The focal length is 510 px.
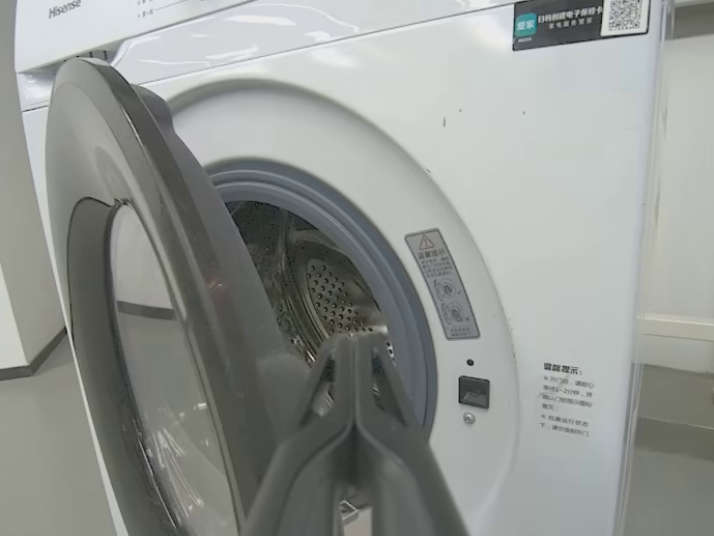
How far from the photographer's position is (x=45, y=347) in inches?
66.15

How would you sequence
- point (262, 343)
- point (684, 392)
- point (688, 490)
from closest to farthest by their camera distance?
point (262, 343), point (688, 490), point (684, 392)

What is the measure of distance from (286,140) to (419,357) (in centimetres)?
18.7

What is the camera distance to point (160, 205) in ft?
0.678

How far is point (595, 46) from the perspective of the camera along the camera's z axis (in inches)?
10.16

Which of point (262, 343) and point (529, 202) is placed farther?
point (529, 202)

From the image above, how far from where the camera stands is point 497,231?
305mm

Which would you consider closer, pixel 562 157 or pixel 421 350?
pixel 562 157

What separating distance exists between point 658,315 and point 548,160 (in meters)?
0.875

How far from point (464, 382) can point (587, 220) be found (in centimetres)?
14.0

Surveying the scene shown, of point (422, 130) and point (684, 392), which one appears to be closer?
point (422, 130)

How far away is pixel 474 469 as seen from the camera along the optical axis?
0.371 m

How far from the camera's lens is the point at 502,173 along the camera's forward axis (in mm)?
296

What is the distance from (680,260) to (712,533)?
0.472 metres

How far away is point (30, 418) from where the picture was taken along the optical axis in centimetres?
132.8

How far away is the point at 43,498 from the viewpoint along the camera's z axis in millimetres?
992

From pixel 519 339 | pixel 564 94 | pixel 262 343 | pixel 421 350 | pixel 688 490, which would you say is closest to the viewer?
pixel 262 343

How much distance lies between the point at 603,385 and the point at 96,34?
0.447m

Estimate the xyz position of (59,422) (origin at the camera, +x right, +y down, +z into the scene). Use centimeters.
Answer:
(-78.2, 40.8, 129.2)

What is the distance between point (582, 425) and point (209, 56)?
350 millimetres

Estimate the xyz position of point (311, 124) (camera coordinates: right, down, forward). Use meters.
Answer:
(-0.032, -0.101, 0.360)

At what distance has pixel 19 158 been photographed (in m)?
1.555

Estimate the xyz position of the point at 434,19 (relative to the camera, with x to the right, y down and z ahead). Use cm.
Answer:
(4.5, -14.3, 29.2)
